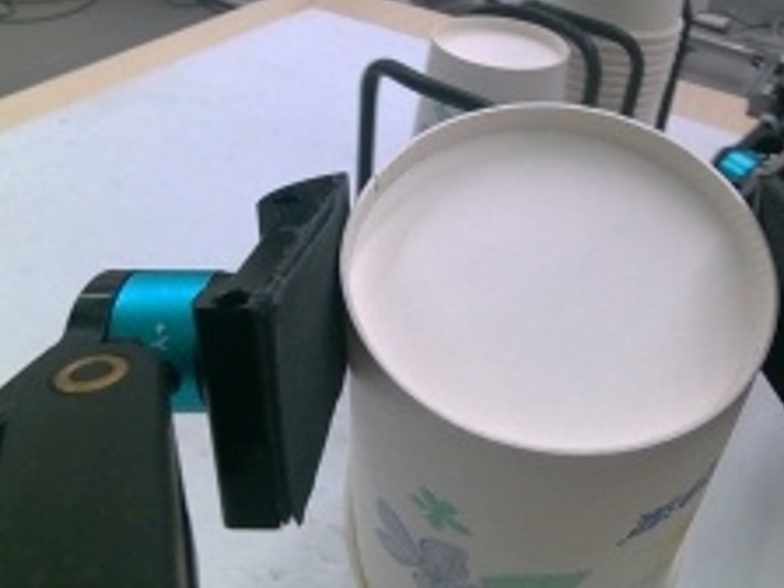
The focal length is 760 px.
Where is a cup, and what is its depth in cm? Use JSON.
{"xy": [554, 330], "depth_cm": 8.5}
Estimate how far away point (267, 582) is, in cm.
24.2
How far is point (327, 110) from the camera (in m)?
0.510
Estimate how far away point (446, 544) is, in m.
0.088
